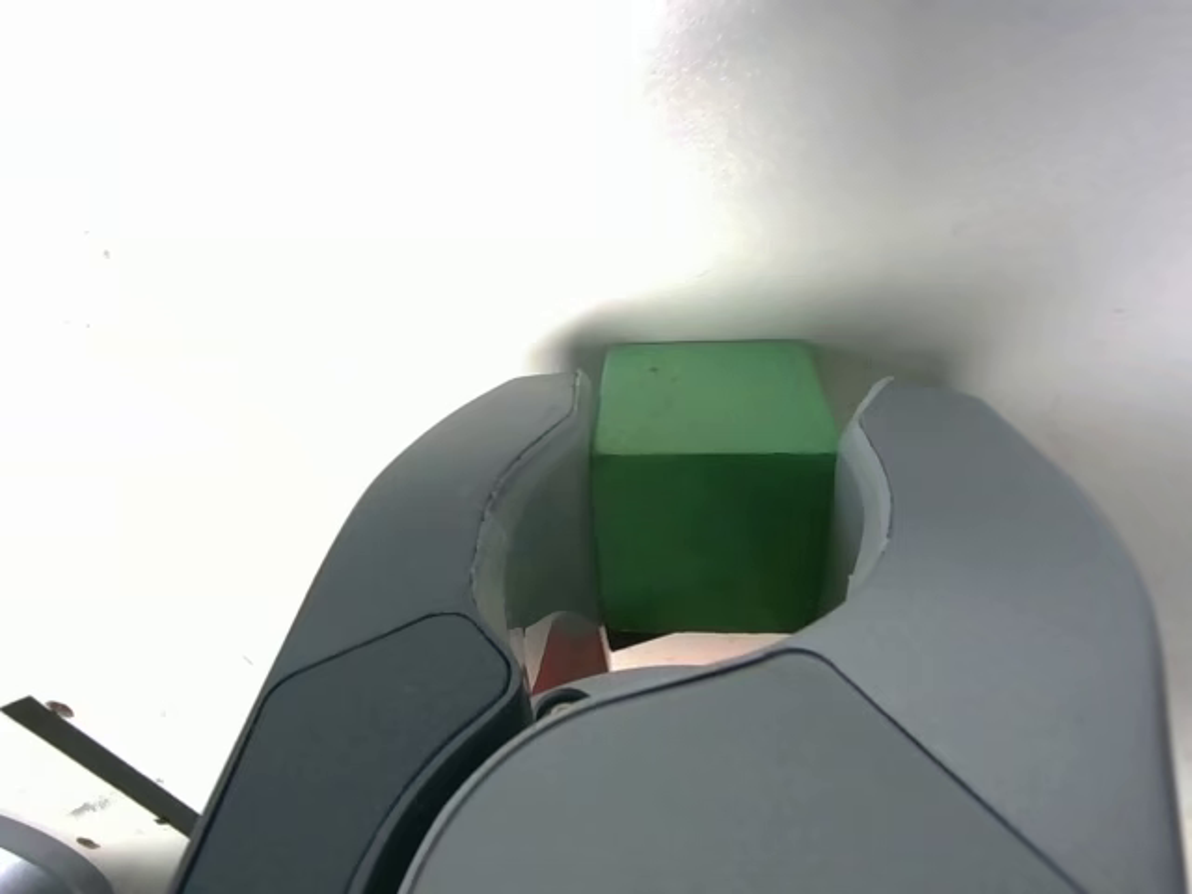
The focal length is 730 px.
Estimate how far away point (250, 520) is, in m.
0.191
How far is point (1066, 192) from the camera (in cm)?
12.4
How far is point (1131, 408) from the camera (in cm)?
14.4
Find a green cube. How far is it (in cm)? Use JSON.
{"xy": [714, 451], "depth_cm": 11.0}
